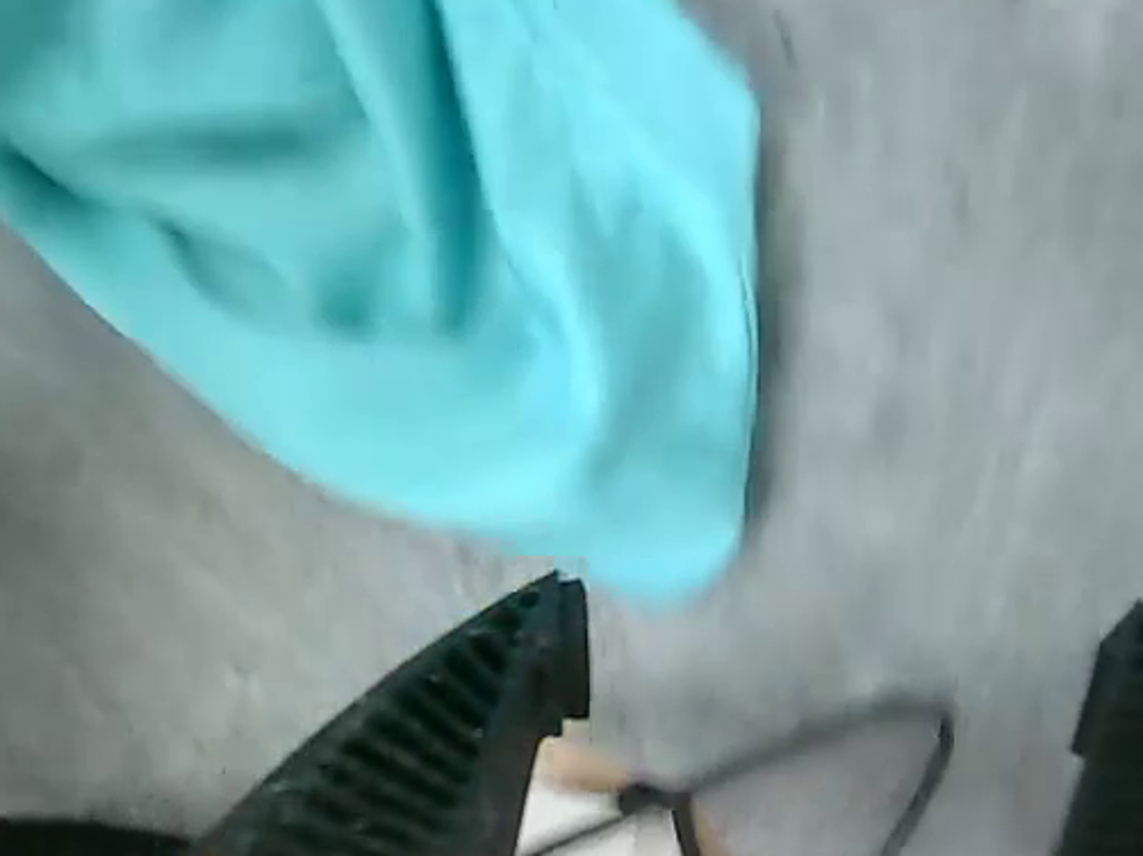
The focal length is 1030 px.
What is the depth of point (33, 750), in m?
0.261
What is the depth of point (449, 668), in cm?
11.2
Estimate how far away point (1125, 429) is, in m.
0.221
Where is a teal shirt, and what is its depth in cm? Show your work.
Location: (438, 235)
Edge pixels: (51, 267), (757, 267)
Size in the image = 757 - 51 = 706 px
True size ≈ 14.5 cm
Depth = focal length × true size / size in the image = 1030 × 14.5 / 706 = 21.2 cm
